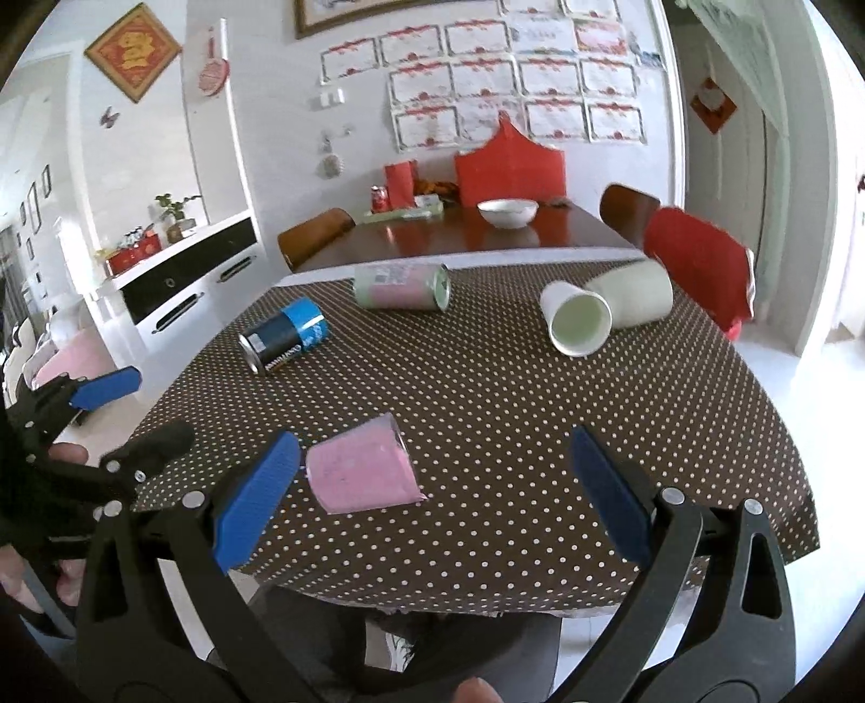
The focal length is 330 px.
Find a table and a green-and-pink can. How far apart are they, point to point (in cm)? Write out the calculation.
Table: at (487, 390), depth ≈ 33.9 cm
Green-and-pink can: at (403, 287), depth ≈ 47.4 cm
Gap across the image ≈ 15.9 cm
Depth gap = 47.4 − 33.9 = 13.5 cm
Total distance = √(gap across the image² + depth gap²) = √(15.9² + 13.5²) = 20.9 cm
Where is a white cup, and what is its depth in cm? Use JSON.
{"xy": [581, 322], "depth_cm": 36.0}
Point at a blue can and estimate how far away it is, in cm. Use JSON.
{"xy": [284, 336], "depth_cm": 40.2}
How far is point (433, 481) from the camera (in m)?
0.251
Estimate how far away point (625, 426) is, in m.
0.260
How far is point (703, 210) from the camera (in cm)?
174.0
